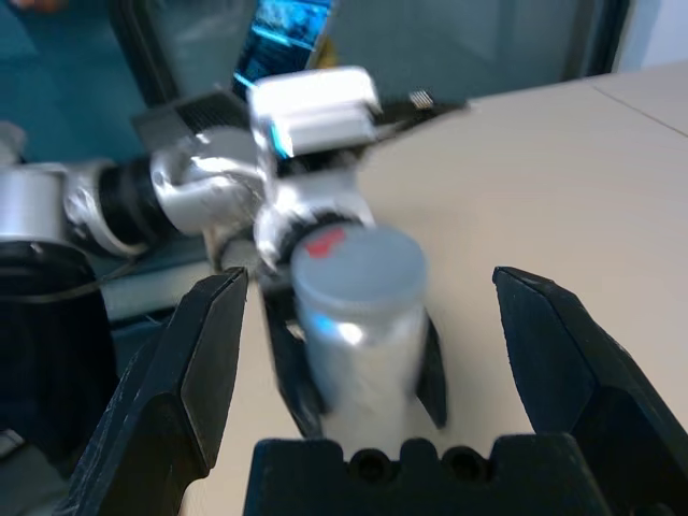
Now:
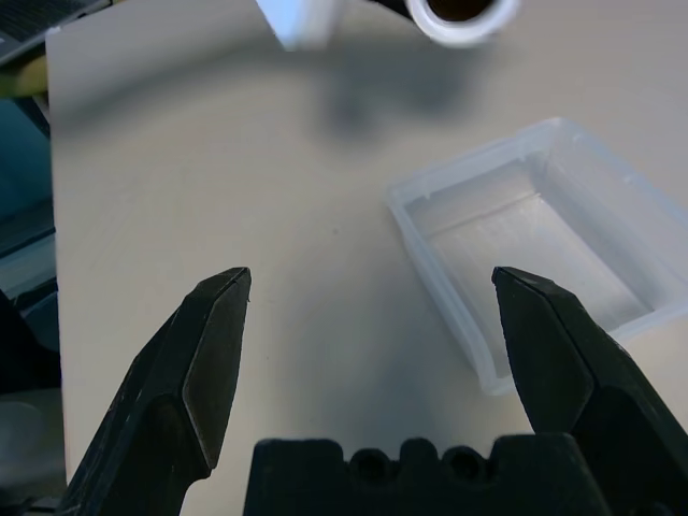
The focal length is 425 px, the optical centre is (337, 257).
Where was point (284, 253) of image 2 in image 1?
hidden
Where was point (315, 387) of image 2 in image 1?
out of view
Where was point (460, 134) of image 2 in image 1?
hidden
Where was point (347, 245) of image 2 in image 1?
hidden
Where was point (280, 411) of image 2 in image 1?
out of view
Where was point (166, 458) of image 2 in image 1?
on the gripper
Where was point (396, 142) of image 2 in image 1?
hidden
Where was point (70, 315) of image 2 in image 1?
hidden
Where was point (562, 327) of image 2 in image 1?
on the gripper
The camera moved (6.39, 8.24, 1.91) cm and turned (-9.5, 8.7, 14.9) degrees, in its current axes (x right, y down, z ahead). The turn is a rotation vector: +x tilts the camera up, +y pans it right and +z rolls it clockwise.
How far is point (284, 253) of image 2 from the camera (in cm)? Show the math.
Same point in image 1: hidden, so can't triangulate
Depth ≈ 26.6 cm
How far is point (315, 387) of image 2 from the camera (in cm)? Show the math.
Same point in image 1: out of view, so can't triangulate
Depth ≈ 20.6 cm
